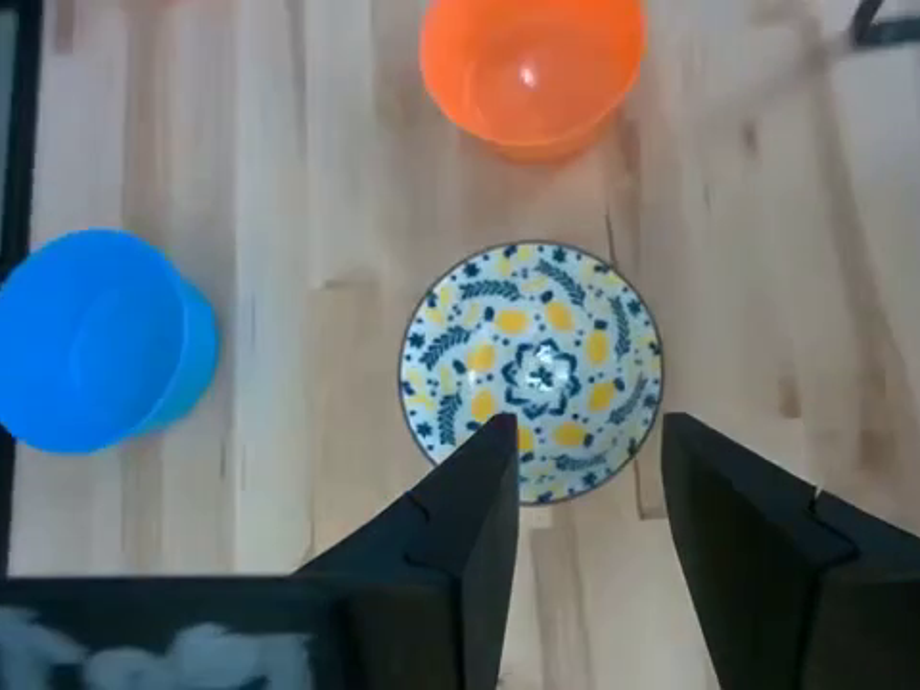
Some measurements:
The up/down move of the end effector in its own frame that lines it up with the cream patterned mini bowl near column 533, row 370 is 7 cm down.
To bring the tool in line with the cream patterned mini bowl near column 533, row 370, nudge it left.
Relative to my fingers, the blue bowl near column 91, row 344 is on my left.
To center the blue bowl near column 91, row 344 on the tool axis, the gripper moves 28 cm to the left and 7 cm down.
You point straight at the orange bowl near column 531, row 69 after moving 2 cm to the left and 8 cm up.
